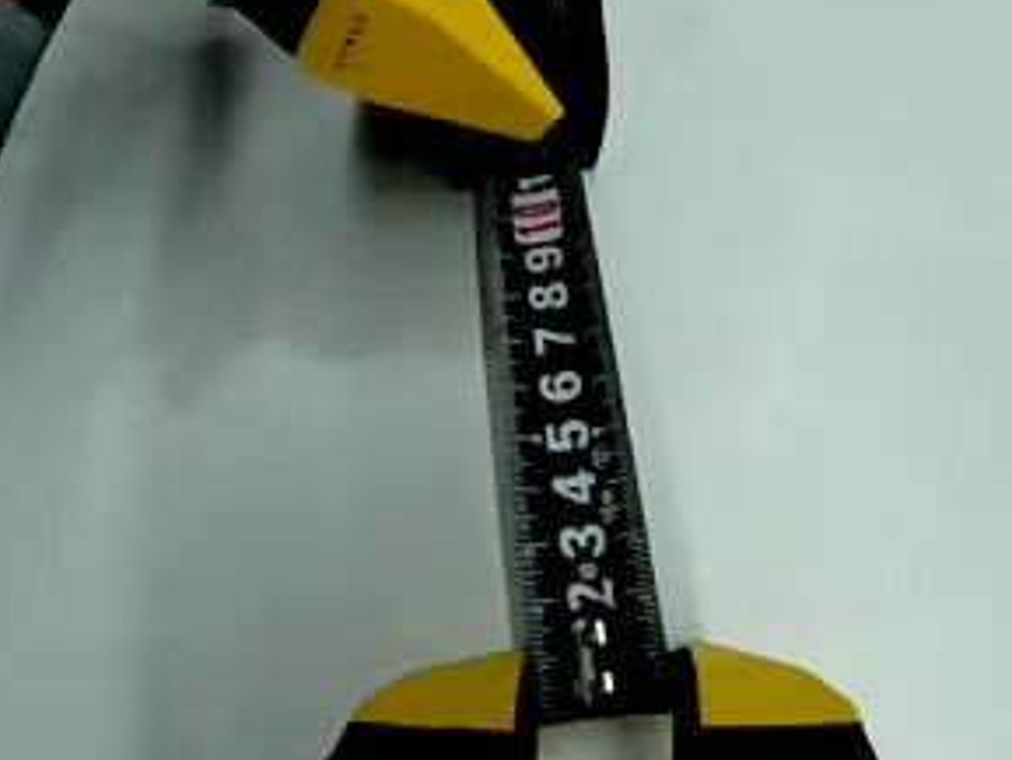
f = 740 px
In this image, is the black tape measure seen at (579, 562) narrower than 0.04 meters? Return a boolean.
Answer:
true
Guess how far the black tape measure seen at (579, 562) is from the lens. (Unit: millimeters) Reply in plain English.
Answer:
The z-distance from the camera to the black tape measure seen at (579, 562) is 113 millimeters.
